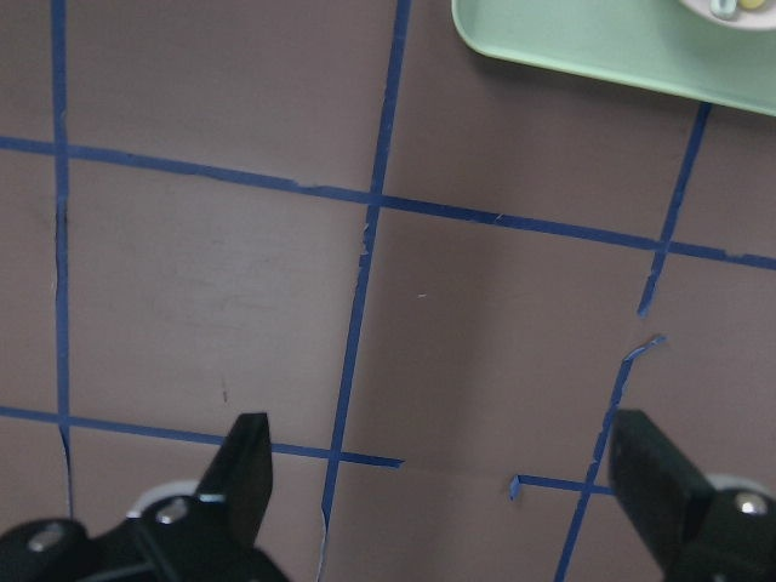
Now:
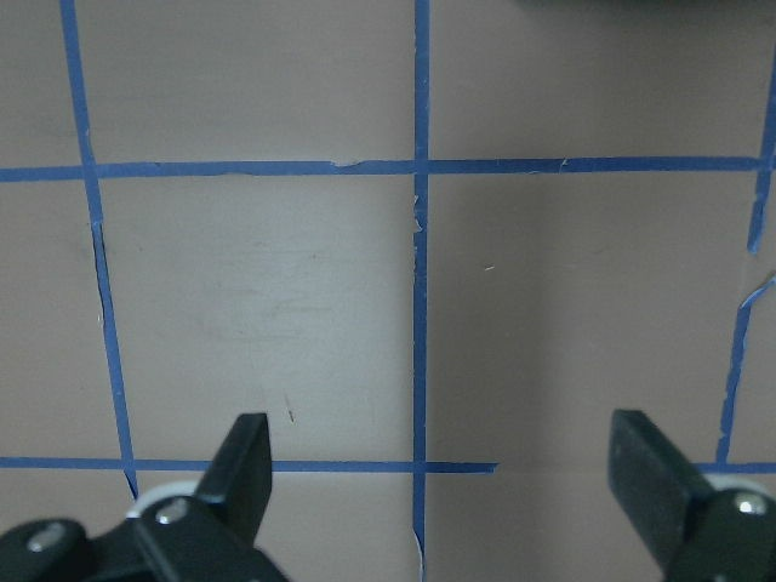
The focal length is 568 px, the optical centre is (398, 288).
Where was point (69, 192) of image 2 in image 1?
[38, 165]
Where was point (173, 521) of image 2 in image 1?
on the gripper
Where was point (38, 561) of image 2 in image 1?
on the gripper
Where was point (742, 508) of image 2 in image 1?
on the gripper
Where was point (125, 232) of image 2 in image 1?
[89, 210]
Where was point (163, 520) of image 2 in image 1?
on the gripper
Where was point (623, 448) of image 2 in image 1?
on the gripper
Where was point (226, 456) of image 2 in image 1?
on the gripper
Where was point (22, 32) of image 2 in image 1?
[9, 11]
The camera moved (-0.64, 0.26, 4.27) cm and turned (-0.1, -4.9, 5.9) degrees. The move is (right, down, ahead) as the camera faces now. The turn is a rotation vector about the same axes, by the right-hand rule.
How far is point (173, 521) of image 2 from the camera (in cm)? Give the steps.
Match in image 1: it moves with the camera, so can't triangulate
Depth by eye: about 9.6 cm
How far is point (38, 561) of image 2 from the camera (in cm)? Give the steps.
Match in image 1: it moves with the camera, so can't triangulate
Depth by eye: about 8.7 cm
